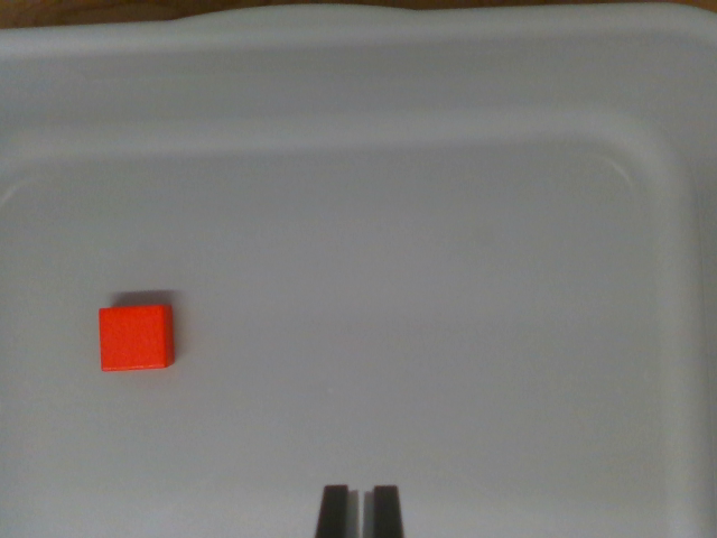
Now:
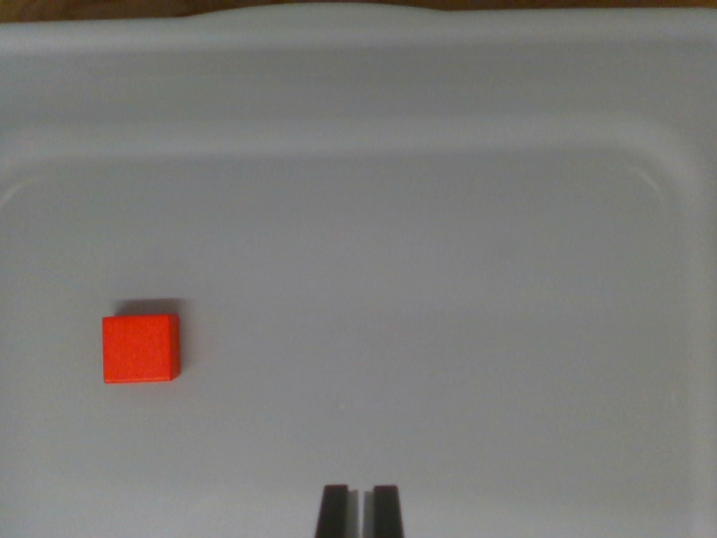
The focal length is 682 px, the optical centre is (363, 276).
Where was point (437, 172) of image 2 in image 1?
[417, 165]
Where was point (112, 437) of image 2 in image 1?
[110, 423]
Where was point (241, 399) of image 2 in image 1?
[233, 385]
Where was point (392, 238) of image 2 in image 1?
[375, 229]
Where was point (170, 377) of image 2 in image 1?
[165, 364]
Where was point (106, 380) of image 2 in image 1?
[104, 368]
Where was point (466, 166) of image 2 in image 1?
[445, 159]
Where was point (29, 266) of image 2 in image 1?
[29, 261]
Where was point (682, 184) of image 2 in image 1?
[651, 173]
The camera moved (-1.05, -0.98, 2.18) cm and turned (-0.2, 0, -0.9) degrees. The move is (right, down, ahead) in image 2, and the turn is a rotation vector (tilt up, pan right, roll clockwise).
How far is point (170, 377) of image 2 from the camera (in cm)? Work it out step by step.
Same point in image 1: (165, 364)
Lens distortion: small
Corrected for the turn = (165, 364) rotated by (0.2, 0, 0.9) degrees = (164, 358)
Parallax in y = 358 − 377 = -19 px
Pixels from centre = 358 − 276 = 82 px
Depth = (focal length × move down − pixels from centre × move ahead) / parallax = (682 × (-0.98) − 82 × 2.18) / (-19) = (-668.36 − 178.76) / (-19) = -847.12 / (-19) = 44.6 cm
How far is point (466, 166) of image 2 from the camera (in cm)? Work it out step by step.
Same point in image 1: (445, 159)
Lens distortion: small
Corrected for the turn = (445, 159) rotated by (0.2, 0, 0.9) degrees = (447, 158)
Parallax in x = 447 − 466 = -19 px
Pixels from centre = 447 − 363 = 84 px
Depth = (focal length × move right − pixels from centre × move ahead) / parallax = (682 × (-1.05) − 84 × 2.18) / (-19) = (-716.1 − 183.12) / (-19) = -899.22 / (-19) = 47.3 cm
